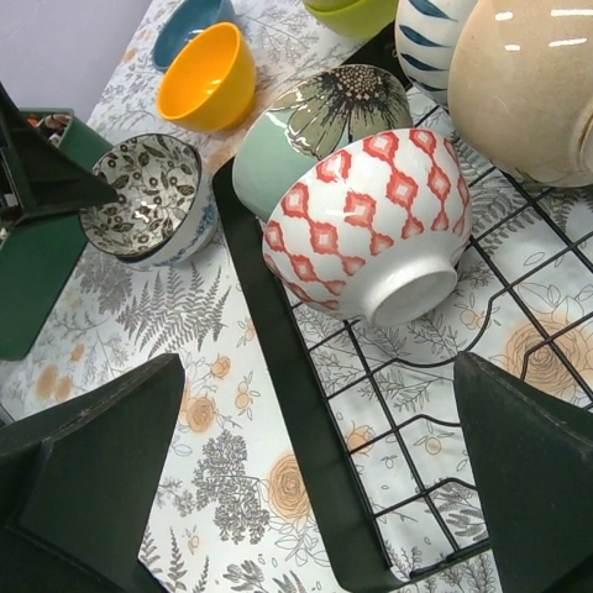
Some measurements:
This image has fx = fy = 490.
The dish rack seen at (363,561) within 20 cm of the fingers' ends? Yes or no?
yes

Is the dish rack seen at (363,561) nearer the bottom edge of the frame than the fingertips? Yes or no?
Yes.

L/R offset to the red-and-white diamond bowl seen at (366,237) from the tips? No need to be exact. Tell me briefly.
Approximately 2 cm to the right.

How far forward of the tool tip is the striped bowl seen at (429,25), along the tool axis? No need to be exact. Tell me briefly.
Close to 19 cm.

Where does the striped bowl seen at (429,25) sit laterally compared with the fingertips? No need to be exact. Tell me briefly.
Probably 6 cm to the right.

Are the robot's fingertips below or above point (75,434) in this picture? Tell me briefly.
The robot's fingertips appear above point (75,434) in the picture.

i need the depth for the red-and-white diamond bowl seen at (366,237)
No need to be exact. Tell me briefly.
21 cm, roughly.

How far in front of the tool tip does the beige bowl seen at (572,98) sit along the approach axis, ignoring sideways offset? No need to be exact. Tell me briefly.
Close to 10 cm.

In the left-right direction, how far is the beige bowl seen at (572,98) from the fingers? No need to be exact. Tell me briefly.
That's 10 cm to the right.

